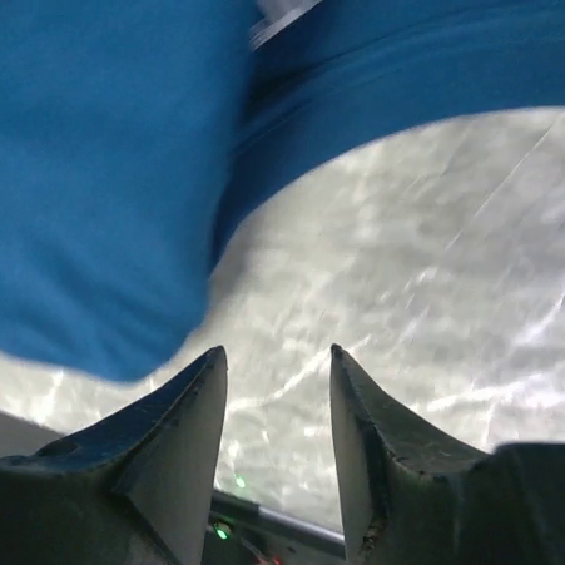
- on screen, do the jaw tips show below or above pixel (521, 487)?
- above
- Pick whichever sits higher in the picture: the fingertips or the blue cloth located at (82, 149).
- the blue cloth located at (82, 149)
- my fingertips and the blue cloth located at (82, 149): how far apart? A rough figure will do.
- roughly 8 cm
